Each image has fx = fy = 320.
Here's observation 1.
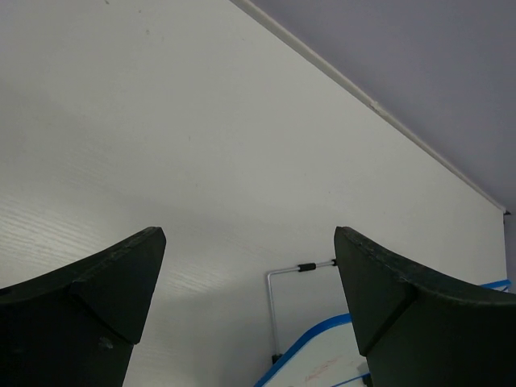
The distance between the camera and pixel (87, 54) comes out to 34.1 cm.
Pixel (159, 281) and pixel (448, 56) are 54.4 cm apart.
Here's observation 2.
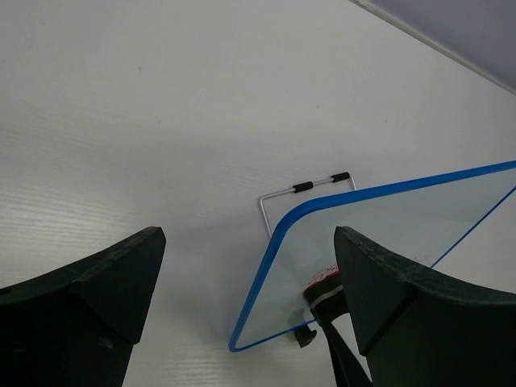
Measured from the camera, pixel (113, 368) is 9.9 cm away.
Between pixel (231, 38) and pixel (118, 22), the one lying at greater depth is pixel (231, 38).
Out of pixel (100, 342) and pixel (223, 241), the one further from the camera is pixel (223, 241).
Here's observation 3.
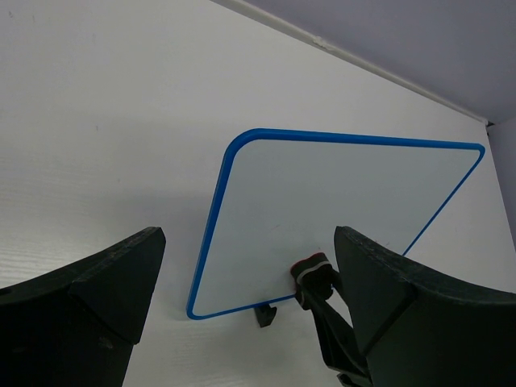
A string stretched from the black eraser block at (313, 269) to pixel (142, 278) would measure 21.4 cm.
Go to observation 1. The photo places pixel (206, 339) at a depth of 33.9 cm.
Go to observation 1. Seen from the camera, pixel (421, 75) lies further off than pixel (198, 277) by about 19.5 cm.
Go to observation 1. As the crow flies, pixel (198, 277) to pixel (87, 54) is 27.4 cm.
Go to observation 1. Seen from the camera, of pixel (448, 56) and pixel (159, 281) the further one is pixel (448, 56).
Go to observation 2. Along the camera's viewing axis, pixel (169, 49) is 34.8 cm out.
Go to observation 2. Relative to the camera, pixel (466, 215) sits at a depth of 29.7 cm.
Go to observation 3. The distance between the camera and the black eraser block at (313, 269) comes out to 30.9 cm.
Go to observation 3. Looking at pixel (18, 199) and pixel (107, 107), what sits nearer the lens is pixel (18, 199).
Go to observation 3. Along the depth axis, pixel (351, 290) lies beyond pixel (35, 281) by 4.0 cm.
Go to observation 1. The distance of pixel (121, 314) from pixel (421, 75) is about 60.6 cm.
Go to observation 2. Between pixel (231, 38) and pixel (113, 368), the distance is 38.4 cm.
